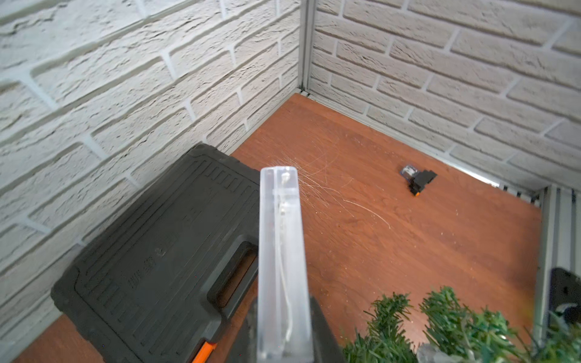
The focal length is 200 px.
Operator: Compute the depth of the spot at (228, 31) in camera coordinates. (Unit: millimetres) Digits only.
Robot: 418
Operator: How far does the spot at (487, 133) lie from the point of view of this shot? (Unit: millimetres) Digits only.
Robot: 507
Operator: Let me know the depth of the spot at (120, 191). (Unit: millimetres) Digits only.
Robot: 398
